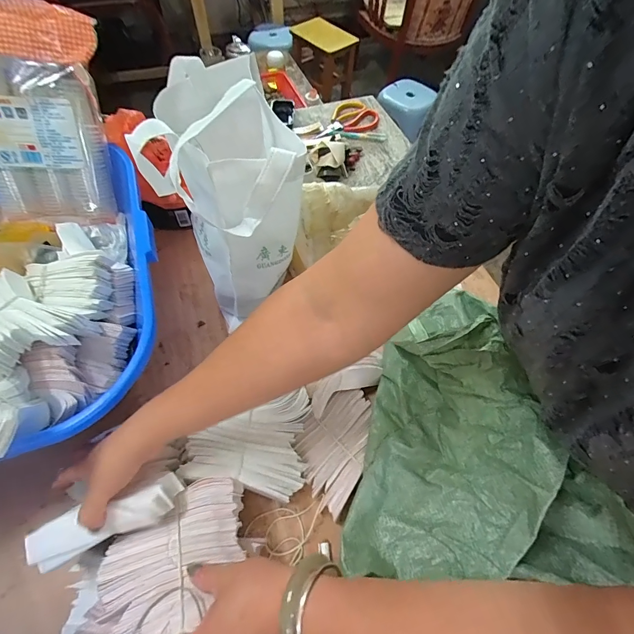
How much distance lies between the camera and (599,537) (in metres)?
0.435

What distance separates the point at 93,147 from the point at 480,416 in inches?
27.32

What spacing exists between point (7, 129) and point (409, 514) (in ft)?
2.540

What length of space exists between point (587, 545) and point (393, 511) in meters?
0.231

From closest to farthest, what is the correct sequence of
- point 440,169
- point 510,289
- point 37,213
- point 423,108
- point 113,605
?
point 440,169 < point 510,289 < point 113,605 < point 37,213 < point 423,108

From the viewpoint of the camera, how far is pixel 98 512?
370 mm

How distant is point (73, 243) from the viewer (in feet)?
1.751

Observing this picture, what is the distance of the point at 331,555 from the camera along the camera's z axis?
457 mm

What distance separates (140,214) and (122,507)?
0.374m

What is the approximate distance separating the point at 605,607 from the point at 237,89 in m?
0.523

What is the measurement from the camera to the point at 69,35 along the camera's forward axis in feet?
1.641

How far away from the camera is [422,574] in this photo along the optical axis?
16.66 inches

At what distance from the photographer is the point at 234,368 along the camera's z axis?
0.329 metres

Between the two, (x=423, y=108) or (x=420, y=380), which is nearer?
(x=420, y=380)

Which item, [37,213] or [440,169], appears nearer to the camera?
[440,169]

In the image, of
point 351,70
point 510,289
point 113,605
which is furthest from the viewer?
point 351,70

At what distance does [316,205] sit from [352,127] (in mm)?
444

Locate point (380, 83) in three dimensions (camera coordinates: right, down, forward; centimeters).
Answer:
(37.0, -136.0, 209.5)

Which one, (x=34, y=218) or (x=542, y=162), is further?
(x=34, y=218)

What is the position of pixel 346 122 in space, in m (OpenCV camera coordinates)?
(0.070, -0.456, 0.843)

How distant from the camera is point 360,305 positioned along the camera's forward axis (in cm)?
29.0

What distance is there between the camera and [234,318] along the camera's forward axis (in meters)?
0.616

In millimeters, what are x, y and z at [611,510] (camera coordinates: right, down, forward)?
(359, 235, 439)
